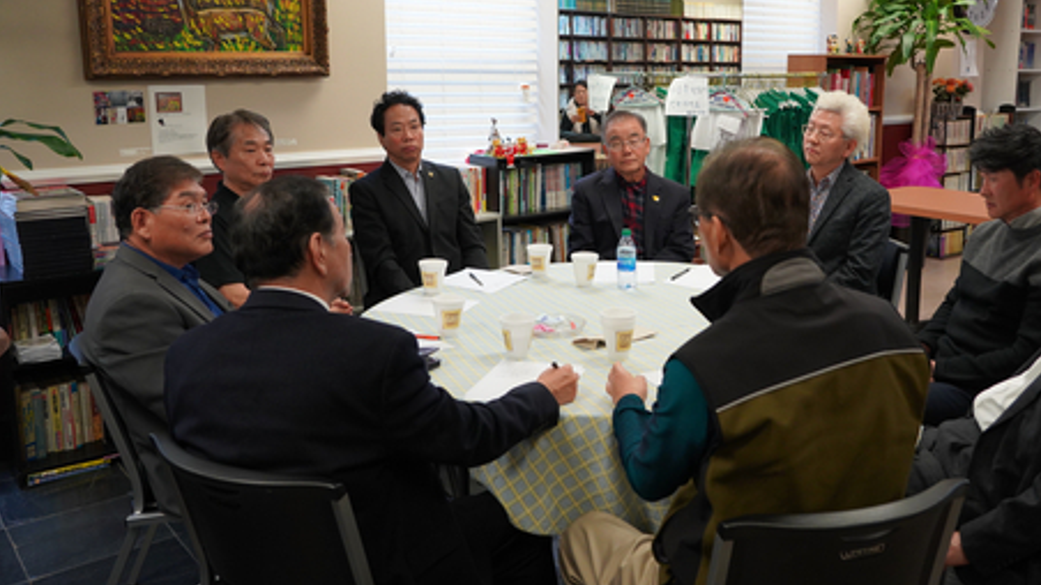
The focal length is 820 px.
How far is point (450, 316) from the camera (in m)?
2.420
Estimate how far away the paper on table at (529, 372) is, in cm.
206.6
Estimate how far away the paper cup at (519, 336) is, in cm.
216.0
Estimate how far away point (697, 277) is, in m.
3.072
